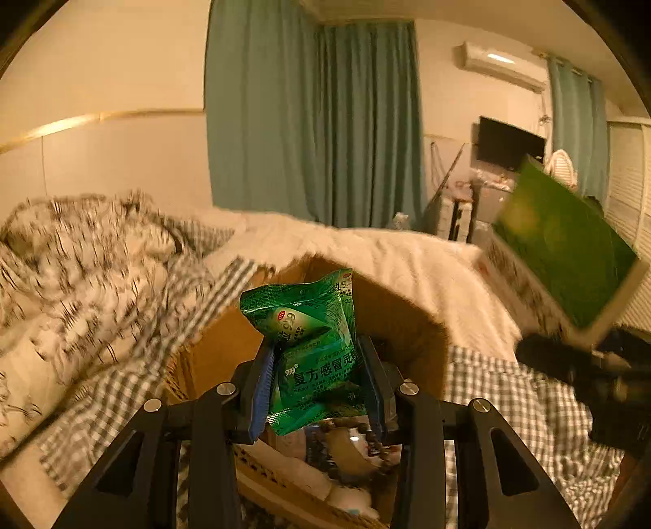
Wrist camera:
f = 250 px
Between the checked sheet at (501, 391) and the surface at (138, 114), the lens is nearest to the checked sheet at (501, 391).
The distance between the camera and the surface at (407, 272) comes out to 56cm.
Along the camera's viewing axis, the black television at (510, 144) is 147cm out.
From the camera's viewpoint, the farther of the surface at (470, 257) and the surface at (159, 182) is the surface at (159, 182).
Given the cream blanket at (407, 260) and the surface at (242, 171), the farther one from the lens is the surface at (242, 171).
